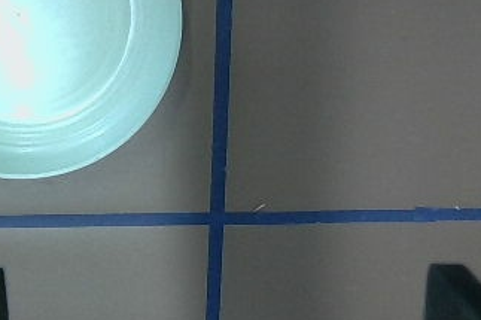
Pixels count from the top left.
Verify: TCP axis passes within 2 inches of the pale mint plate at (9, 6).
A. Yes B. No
B. No
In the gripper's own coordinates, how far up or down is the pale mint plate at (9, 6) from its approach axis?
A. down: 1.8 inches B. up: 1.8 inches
B. up: 1.8 inches
